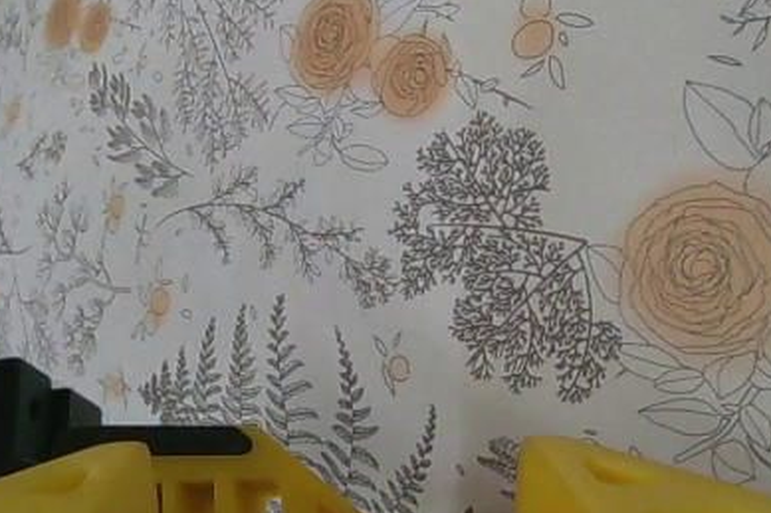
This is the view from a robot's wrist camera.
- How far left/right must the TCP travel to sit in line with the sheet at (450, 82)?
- 3.7 cm right
